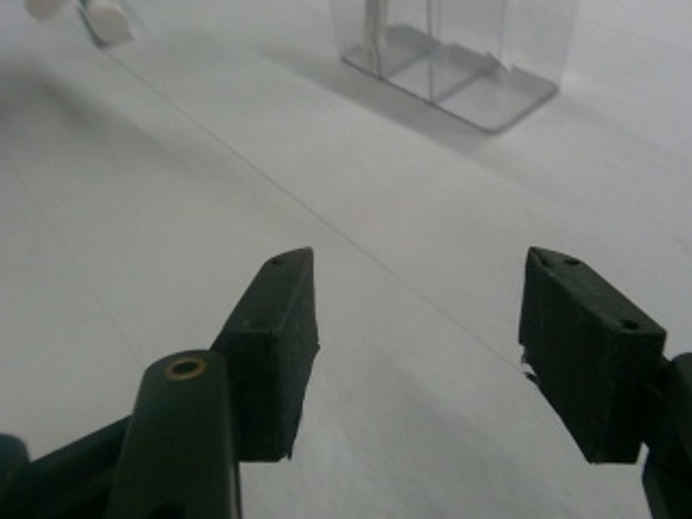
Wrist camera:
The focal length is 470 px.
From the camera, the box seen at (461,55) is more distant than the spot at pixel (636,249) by 36 millimeters.
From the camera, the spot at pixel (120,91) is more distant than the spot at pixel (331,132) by 64 millimeters.
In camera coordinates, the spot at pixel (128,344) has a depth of 185 millimeters.
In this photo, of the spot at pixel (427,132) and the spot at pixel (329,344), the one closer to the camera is the spot at pixel (329,344).
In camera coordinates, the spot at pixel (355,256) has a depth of 194 millimeters.
